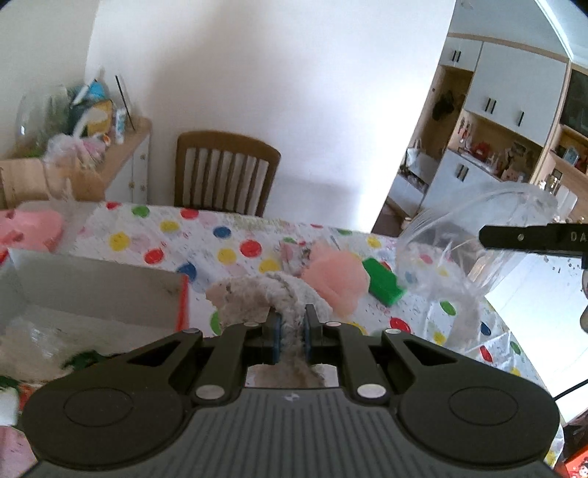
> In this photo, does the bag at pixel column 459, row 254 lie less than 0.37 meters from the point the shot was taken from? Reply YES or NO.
YES
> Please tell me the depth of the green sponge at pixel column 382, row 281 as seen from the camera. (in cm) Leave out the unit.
52.7
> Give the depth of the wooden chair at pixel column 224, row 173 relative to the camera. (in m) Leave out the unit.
1.186
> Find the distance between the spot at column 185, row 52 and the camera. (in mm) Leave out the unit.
850
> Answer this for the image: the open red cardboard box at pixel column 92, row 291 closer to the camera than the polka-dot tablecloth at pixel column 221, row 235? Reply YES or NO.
YES
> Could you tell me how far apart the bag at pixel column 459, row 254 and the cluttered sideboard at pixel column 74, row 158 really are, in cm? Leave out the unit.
74.8
